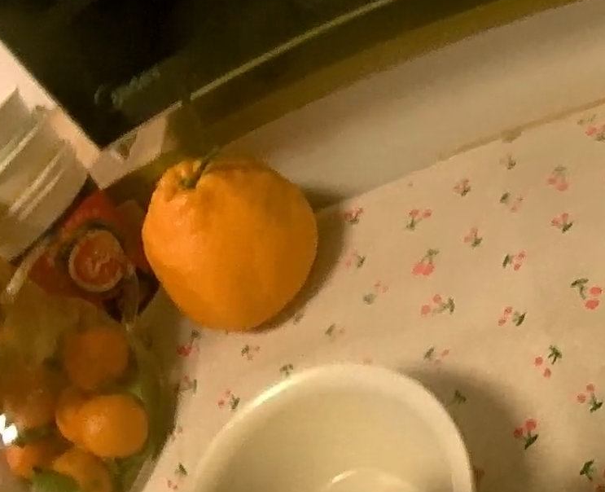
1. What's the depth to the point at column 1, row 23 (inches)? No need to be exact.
11 in from the camera.
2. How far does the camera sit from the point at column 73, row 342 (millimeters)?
I'd say 319 mm.
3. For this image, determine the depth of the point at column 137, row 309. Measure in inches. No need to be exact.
Approximately 16 in.
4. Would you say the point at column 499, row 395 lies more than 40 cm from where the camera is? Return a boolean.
false
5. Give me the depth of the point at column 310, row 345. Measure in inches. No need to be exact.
That's 13 in.
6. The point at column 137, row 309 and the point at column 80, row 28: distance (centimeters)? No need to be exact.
19 cm or so.
